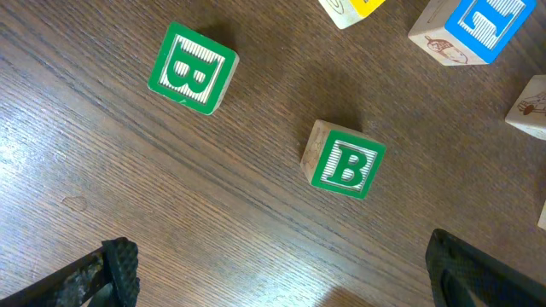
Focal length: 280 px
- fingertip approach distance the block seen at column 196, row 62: 0.052 metres
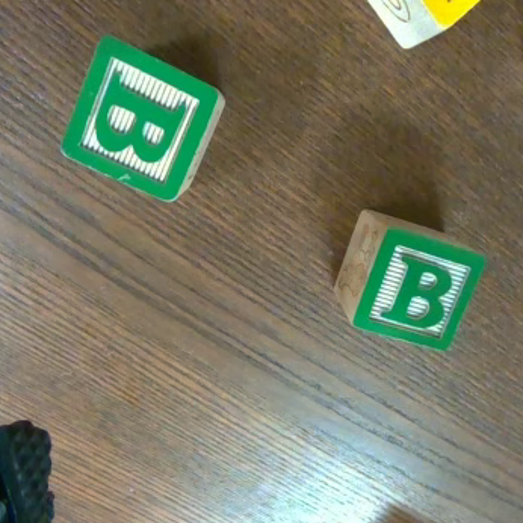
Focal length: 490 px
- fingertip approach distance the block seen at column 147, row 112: 0.051 metres
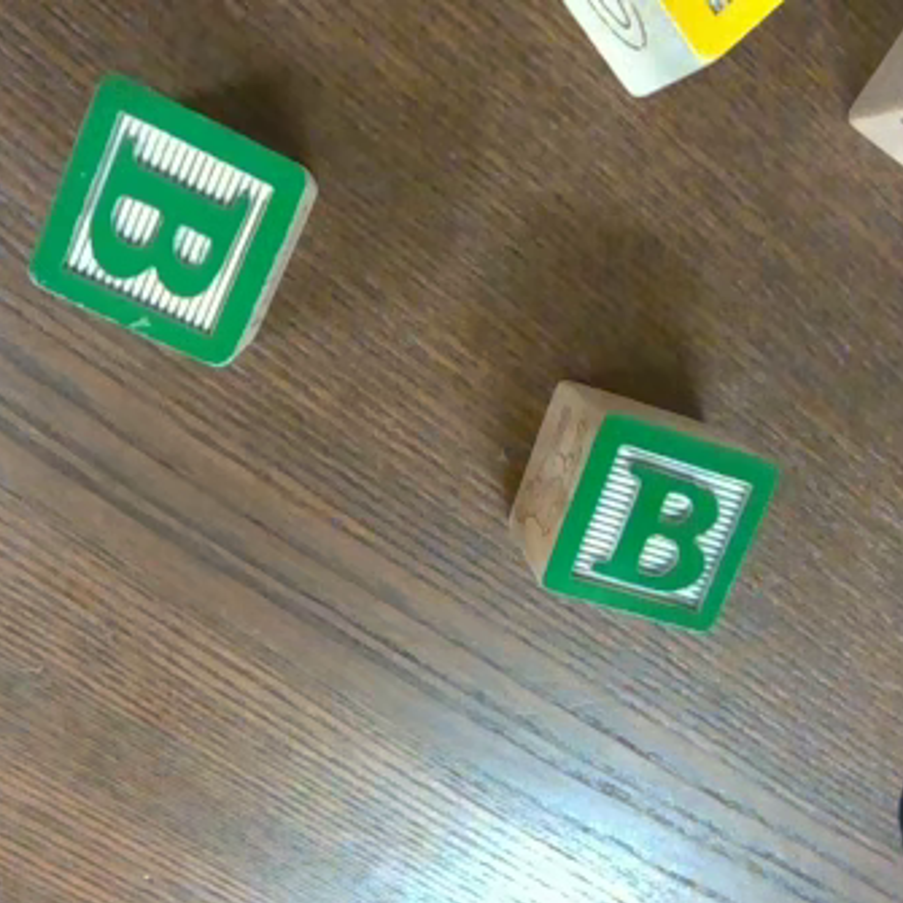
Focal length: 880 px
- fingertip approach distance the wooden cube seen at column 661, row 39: 0.071 metres
